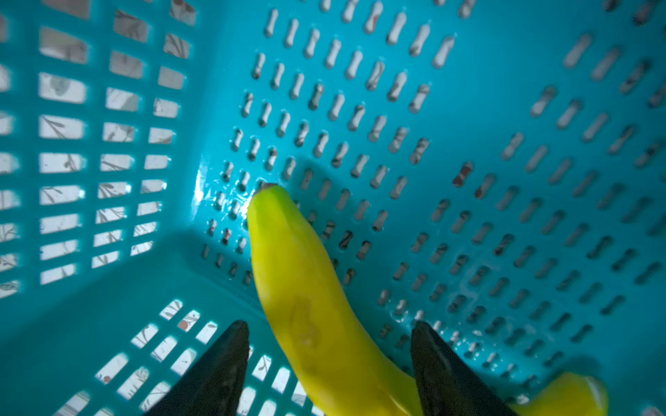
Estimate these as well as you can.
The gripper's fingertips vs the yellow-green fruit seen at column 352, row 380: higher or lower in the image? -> higher
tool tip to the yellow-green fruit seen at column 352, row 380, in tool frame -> 0.9 centimetres to the right, then 0.5 centimetres down, then 1.3 centimetres back
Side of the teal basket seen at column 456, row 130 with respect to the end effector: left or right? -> right
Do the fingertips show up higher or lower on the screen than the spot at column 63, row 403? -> higher
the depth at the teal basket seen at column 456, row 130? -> 8.5 centimetres
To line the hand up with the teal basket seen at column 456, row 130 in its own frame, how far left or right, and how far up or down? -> 4.7 centimetres to the right, then 7.1 centimetres up
